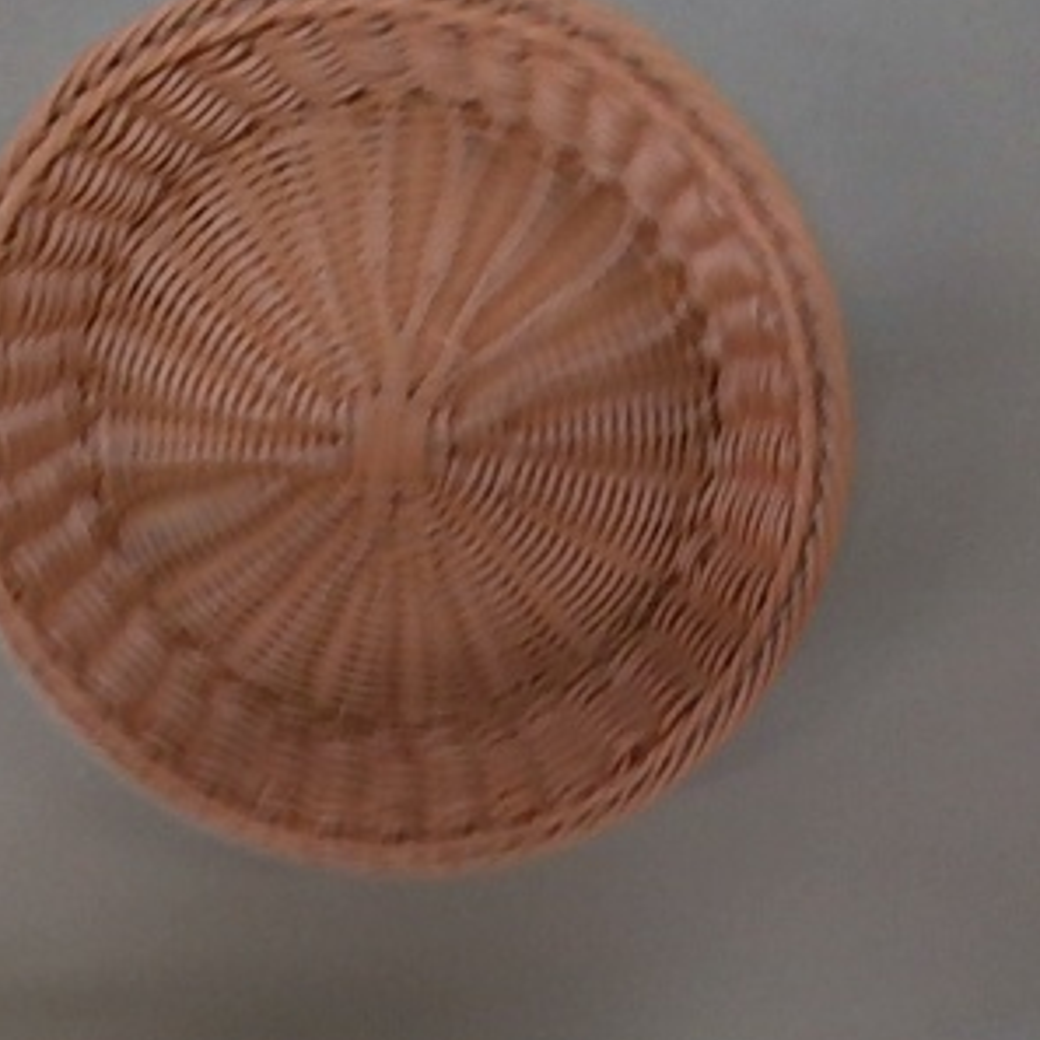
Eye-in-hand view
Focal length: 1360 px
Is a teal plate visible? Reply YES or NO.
NO.
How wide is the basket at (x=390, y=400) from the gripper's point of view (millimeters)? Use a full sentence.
The width of the basket at (x=390, y=400) is 288 millimeters.
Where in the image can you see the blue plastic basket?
I can't tell, because I don't see any blue plastic basket.
